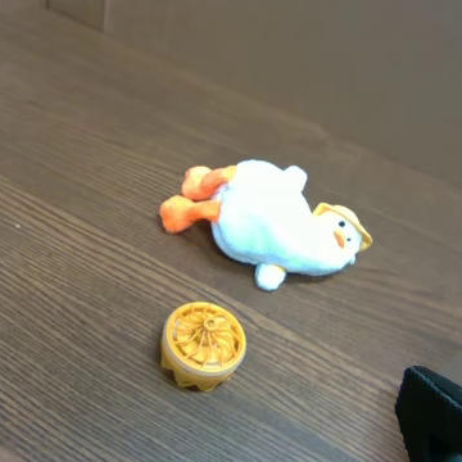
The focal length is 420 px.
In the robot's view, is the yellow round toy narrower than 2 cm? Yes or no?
no
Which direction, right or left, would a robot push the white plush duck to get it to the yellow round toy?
left
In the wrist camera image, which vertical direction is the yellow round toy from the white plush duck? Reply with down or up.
down
